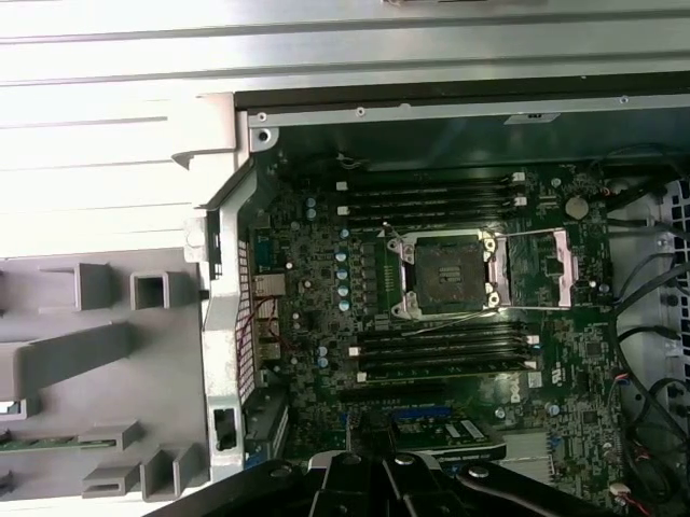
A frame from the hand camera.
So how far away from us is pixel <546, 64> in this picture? 0.394 metres from the camera.
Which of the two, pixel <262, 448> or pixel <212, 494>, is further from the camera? Pixel <262, 448> is farther.
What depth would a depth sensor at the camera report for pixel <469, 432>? Roughly 0.310 metres.
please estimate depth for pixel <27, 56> Looks like 0.383 metres.
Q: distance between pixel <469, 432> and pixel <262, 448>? They're about 0.152 metres apart.
